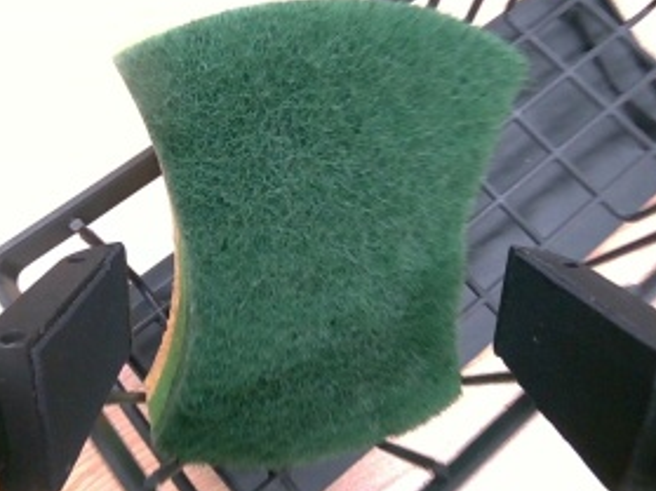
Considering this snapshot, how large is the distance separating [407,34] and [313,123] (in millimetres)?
23

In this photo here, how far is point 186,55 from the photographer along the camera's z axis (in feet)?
0.281

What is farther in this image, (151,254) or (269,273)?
(151,254)

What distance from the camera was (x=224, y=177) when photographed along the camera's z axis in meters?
0.091

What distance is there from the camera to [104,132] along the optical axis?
0.703 feet

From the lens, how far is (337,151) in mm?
94

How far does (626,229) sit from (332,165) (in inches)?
7.12

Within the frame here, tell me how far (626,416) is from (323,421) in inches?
2.39

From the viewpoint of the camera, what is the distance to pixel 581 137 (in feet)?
0.697

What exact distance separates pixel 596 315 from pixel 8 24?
26.5 centimetres

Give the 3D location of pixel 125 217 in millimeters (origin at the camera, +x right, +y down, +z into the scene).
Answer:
(-84, -12, 204)

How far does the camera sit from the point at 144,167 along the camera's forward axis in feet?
0.354

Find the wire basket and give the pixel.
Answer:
(591, 116)

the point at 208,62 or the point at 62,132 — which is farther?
the point at 62,132

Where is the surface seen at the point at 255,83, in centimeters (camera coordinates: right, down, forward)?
(-1.3, -2.8, 8.7)

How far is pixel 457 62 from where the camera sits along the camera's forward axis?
0.320ft

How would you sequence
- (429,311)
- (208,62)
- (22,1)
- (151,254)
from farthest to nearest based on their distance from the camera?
(22,1)
(151,254)
(429,311)
(208,62)

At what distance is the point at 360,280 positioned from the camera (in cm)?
10.5

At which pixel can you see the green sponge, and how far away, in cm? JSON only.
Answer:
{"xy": [320, 222], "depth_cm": 9.8}
